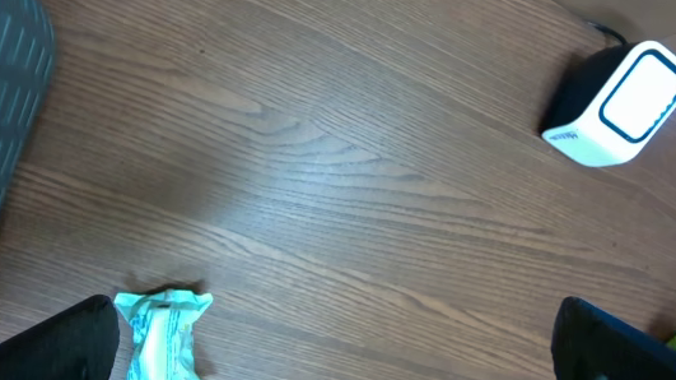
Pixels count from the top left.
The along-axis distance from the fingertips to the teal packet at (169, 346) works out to 0.169 m.
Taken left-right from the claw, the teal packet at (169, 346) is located 0.131 m to the left.
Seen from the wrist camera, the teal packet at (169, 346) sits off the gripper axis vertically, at 0.203 m down.
